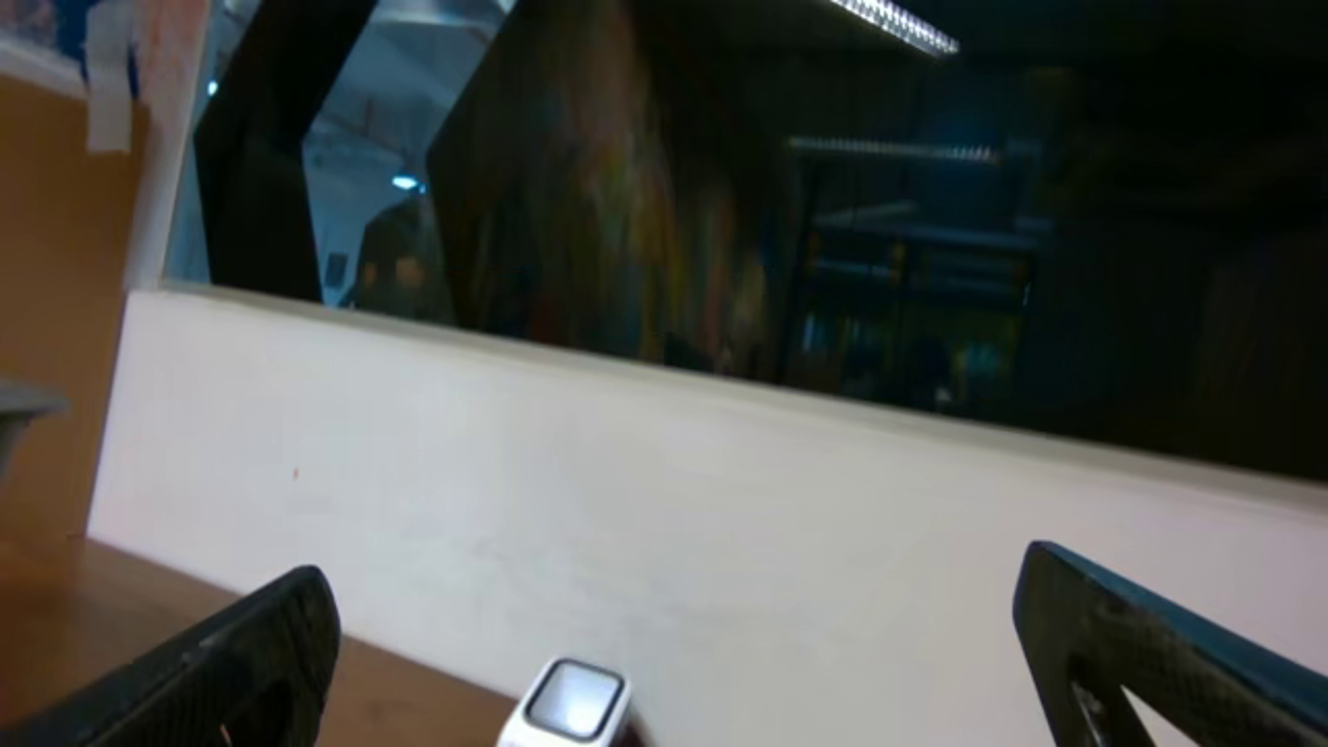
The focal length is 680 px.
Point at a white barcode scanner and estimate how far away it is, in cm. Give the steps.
Pixel: (569, 712)
Endpoints: (519, 702), (627, 702)
Apparent size = 627 - 519 = 108 px
True size ~ 9.3 cm
Distance from the camera = focal length * true size / apparent size = 680 * 9.3 / 108 = 58.6 cm
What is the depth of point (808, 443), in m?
0.641
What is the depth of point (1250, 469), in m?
0.544
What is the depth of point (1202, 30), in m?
0.565
